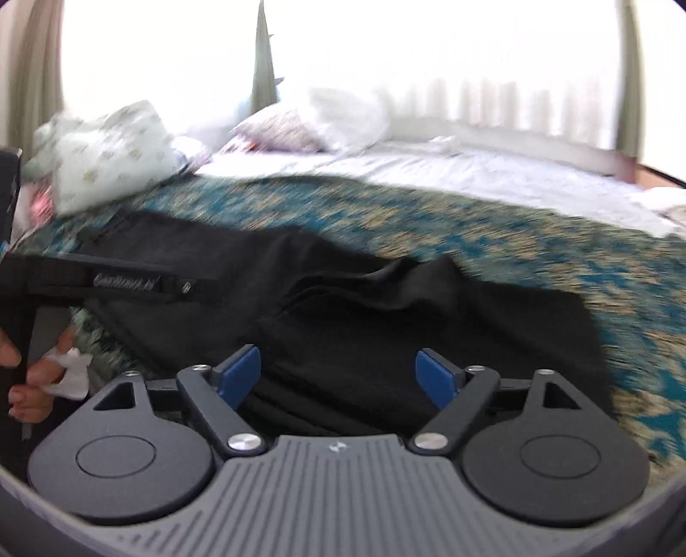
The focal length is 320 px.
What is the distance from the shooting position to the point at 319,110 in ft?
3.824

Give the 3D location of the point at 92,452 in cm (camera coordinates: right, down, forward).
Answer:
(-5.0, 3.6, 4.2)

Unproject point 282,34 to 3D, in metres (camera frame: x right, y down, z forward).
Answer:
(-0.385, -1.590, 1.669)

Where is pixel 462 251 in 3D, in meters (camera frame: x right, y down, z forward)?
(0.163, -0.029, 0.404)

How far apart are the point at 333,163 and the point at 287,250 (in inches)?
27.81

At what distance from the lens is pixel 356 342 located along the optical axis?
240mm

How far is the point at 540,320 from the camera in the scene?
0.815 ft

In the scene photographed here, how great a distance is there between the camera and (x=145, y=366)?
0.217m

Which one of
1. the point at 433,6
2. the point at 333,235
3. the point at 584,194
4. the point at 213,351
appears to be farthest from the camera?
the point at 433,6

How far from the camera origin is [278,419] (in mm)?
180

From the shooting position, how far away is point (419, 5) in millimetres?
1289

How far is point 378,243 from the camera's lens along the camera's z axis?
16.66 inches

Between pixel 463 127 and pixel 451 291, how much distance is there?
1.638 meters

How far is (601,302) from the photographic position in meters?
0.280

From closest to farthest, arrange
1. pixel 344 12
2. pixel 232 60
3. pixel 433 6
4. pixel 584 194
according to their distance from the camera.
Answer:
1. pixel 584 194
2. pixel 433 6
3. pixel 344 12
4. pixel 232 60

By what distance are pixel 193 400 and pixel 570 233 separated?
62.1 centimetres

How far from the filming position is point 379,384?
0.663 feet

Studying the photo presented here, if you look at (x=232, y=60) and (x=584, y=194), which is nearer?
(x=584, y=194)

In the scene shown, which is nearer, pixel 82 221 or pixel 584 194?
pixel 82 221

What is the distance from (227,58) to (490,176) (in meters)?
1.771

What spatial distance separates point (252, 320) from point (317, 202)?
365 millimetres

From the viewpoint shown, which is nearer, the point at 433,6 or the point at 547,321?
the point at 547,321

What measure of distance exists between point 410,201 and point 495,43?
145.0 centimetres
